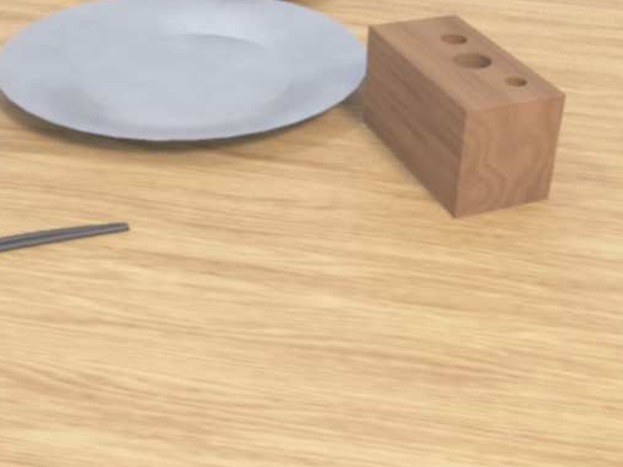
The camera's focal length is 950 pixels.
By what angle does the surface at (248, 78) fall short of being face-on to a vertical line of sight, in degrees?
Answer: 0°
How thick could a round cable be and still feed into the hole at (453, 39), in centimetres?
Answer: 1.6 cm
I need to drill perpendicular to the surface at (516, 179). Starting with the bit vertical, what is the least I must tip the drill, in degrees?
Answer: 90°
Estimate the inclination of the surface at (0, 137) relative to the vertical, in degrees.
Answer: 90°
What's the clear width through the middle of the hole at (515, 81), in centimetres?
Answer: 1.2 cm
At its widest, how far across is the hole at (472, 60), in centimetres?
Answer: 2.3 cm
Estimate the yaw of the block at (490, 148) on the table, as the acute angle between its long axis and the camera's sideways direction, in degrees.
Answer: 68°
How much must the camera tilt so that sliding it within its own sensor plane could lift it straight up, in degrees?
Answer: 34°
